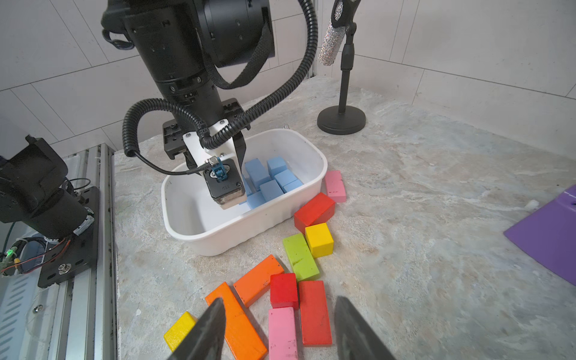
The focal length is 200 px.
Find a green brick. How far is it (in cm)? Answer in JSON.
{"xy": [302, 263], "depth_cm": 26.1}
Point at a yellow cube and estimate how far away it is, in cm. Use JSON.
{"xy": [319, 236], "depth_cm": 26.7}
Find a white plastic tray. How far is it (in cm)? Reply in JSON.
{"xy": [187, 209], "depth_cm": 34.6}
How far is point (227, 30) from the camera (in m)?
0.17
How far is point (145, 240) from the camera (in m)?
0.34
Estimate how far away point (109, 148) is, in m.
0.60
